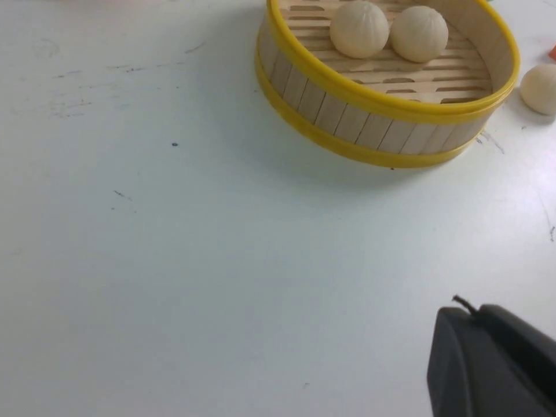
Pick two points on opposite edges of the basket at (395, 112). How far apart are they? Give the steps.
Actual size ~ 20.8 cm
Opposite edges: (260, 83), (515, 83)
Size in pixels = 515 - 260 = 255 px
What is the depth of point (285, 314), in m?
0.334
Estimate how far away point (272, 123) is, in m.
0.435
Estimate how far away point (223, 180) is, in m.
0.387
